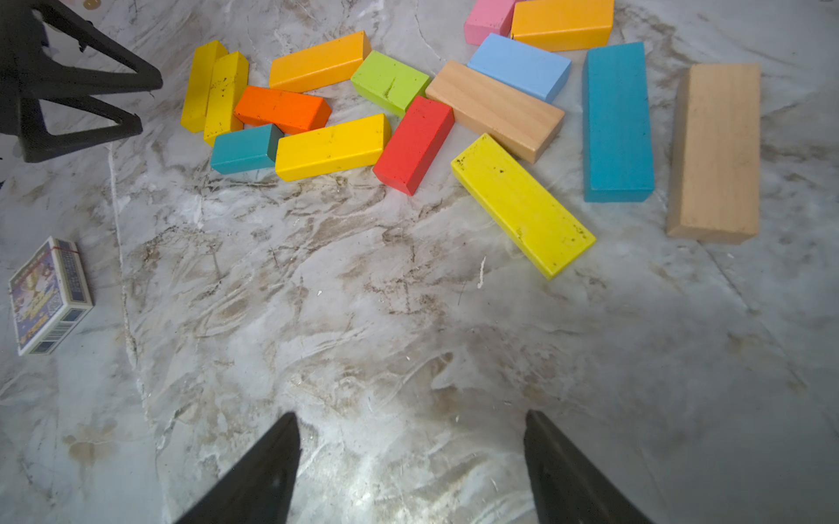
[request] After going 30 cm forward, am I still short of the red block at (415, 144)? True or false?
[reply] False.
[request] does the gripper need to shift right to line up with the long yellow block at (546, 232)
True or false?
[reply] True.
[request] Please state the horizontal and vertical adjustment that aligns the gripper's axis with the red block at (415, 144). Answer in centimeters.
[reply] 0.1 cm left; 6.5 cm up.
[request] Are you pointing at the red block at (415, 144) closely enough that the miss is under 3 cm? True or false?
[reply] False.
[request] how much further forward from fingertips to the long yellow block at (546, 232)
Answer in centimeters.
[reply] About 8.6 cm.
